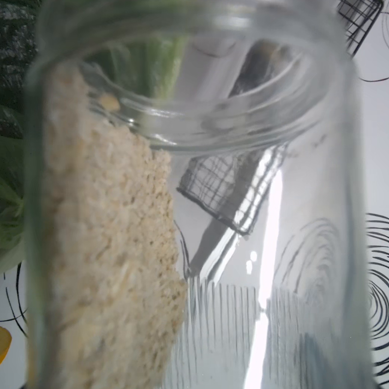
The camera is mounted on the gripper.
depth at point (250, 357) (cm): 7.6
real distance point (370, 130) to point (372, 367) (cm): 38.5
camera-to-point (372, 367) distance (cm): 42.0
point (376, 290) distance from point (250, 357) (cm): 47.6
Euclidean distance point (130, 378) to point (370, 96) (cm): 53.6
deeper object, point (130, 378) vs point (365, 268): point (365, 268)
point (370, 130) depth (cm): 43.5
